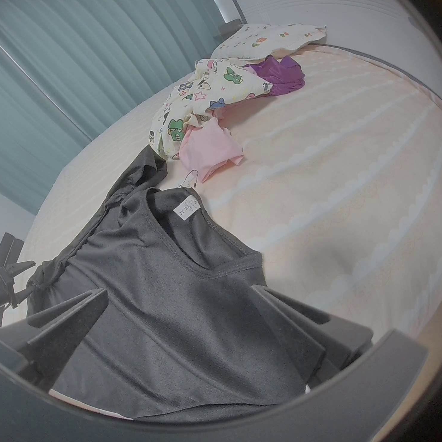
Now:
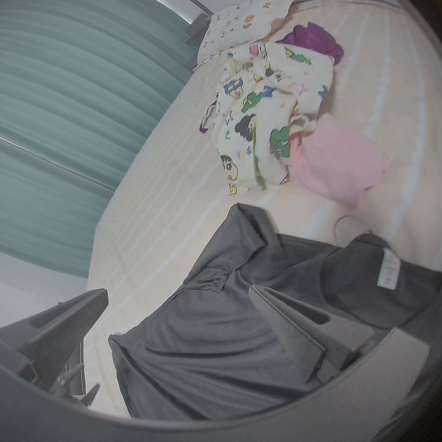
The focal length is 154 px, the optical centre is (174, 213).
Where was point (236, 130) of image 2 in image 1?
[164, 116]
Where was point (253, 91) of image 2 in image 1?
[190, 93]
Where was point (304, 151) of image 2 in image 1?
[189, 139]
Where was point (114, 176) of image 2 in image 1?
[96, 128]
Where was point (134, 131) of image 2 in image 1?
[130, 95]
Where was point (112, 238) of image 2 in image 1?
[71, 178]
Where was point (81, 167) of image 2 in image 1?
[70, 109]
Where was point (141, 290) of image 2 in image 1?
[71, 216]
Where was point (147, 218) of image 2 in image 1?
[99, 167]
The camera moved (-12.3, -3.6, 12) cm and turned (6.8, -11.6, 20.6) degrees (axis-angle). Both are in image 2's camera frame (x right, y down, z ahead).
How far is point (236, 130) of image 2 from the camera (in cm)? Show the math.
Same point in image 1: (164, 116)
Lens distortion: too large to triangulate
Depth ≈ 21.3 cm
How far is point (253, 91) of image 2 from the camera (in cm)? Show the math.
Same point in image 1: (190, 93)
Lens distortion: too large to triangulate
Depth ≈ 19.5 cm
